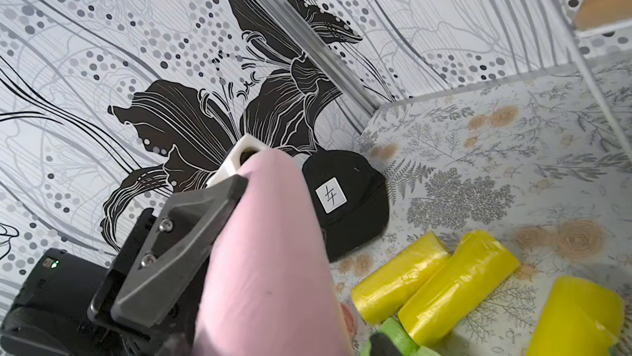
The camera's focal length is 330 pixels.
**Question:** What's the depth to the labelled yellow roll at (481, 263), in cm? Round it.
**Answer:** Relative to the camera, the labelled yellow roll at (481, 263) sits at a depth of 35 centimetres.

